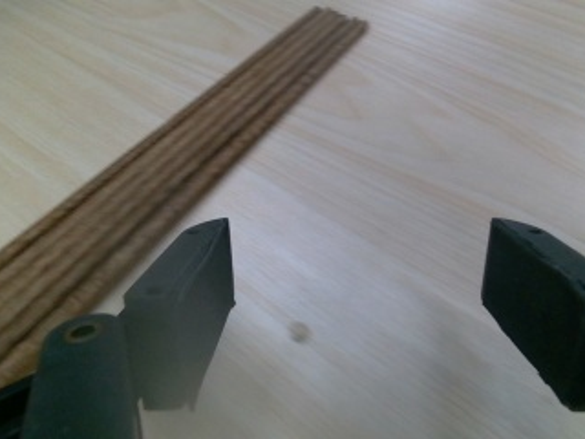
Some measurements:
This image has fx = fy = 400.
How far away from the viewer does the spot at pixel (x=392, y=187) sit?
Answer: 14.8 centimetres, roughly.
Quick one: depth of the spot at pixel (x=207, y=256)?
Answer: 8.3 centimetres.
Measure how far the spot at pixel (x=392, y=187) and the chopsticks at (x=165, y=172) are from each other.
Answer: Around 8.9 centimetres.
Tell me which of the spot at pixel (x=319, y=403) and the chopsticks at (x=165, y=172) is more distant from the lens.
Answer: The chopsticks at (x=165, y=172), by depth.
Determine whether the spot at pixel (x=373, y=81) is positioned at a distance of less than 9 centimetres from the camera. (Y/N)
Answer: N
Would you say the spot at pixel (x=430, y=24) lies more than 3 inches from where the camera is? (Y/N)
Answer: Y
